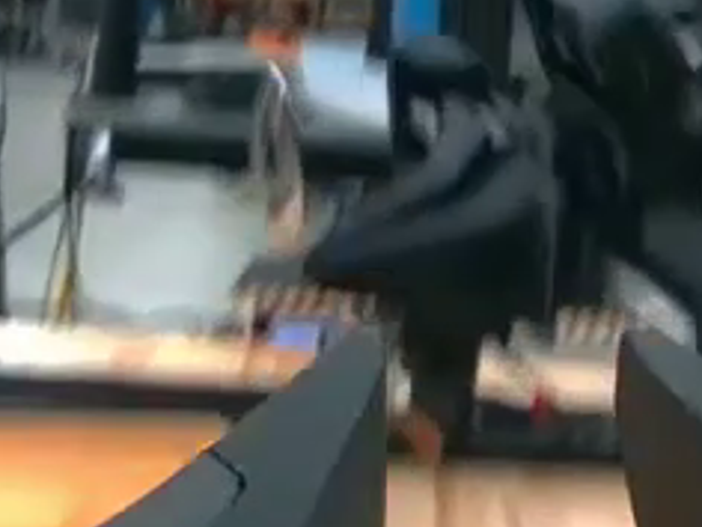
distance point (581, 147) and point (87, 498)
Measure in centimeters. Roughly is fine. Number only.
39

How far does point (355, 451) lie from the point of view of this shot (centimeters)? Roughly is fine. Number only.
8

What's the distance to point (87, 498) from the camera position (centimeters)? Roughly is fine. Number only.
58

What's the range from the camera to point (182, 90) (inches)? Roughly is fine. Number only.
43

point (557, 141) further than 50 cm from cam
no

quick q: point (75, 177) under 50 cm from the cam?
no

